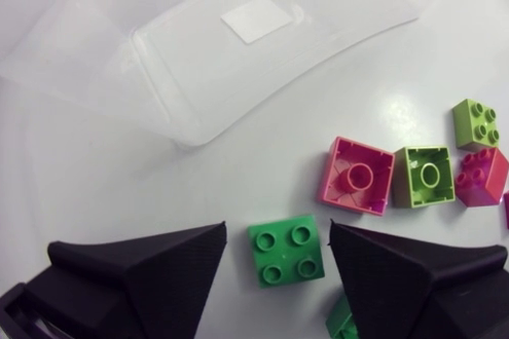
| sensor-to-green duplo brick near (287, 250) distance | 10 centimeters |
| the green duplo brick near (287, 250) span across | 3 centimeters |
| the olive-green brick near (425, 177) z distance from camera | 11 centimeters |
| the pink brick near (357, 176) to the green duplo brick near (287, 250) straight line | 5 centimeters |
